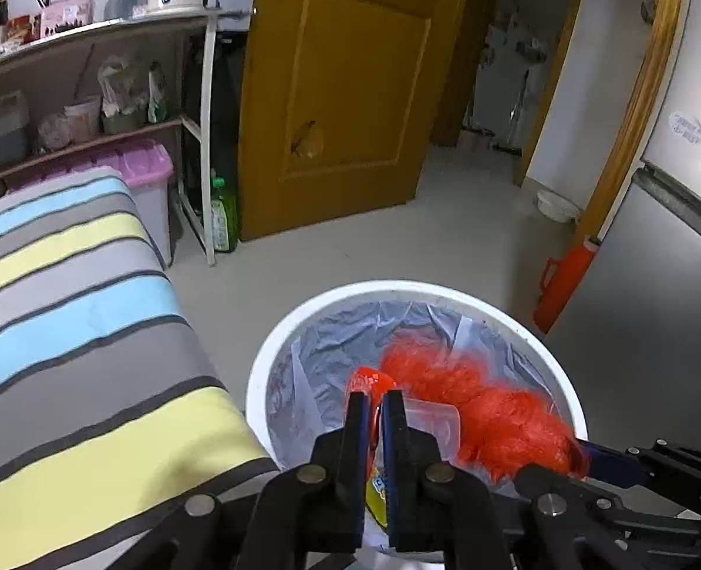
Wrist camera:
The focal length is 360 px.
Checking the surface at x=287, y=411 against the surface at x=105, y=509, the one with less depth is the surface at x=105, y=509.
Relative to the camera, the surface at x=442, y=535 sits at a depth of 6.0 cm.
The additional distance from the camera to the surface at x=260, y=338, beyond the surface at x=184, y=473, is 74.9 cm.
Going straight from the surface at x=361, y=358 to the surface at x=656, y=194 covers 47.3 cm.
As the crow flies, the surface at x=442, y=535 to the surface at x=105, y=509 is 13.2 cm.
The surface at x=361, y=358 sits 34.0 cm from the camera.
